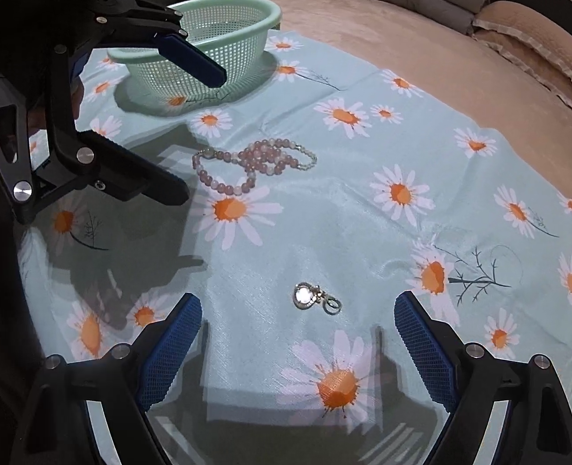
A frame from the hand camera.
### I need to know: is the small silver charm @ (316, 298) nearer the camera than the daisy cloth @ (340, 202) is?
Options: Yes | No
Yes

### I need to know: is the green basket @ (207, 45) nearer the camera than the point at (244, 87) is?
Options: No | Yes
Yes

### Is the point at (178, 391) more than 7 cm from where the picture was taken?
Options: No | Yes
Yes

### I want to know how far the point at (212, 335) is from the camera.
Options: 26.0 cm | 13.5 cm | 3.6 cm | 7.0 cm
13.5 cm

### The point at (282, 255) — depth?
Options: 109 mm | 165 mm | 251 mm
165 mm

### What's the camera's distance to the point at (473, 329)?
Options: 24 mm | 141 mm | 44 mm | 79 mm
141 mm

